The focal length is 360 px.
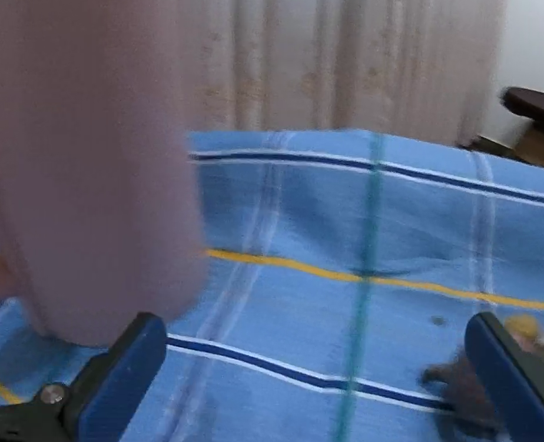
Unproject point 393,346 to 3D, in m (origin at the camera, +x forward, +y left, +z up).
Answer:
(0.180, -0.065, -0.069)

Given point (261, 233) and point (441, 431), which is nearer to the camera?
point (441, 431)

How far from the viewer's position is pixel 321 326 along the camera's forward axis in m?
0.19

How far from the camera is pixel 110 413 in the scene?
0.240 ft

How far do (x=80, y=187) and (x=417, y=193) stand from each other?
0.20 m

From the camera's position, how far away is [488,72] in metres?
1.87

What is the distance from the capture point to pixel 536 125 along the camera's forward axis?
149.7 centimetres

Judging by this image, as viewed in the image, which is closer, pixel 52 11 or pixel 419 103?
pixel 52 11

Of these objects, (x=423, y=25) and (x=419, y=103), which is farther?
(x=419, y=103)

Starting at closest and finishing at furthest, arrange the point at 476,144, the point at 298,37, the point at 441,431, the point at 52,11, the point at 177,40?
1. the point at 52,11
2. the point at 441,431
3. the point at 177,40
4. the point at 298,37
5. the point at 476,144

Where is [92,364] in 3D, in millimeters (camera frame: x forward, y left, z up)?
(80, 48, -37)

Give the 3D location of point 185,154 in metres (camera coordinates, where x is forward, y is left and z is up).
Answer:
(0.190, 0.047, 0.036)

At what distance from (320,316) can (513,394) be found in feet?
0.45

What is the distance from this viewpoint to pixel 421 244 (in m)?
0.22

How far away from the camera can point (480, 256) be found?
0.696 ft

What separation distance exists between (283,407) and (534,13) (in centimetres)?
256.9

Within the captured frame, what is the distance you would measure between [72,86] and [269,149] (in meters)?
0.17

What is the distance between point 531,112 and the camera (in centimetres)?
142.7

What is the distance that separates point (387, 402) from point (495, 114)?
2.55 meters

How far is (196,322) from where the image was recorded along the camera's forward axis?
19.9cm

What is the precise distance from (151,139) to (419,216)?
17.1 centimetres

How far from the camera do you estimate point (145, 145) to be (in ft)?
0.51

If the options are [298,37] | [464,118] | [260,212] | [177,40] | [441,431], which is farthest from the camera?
[464,118]
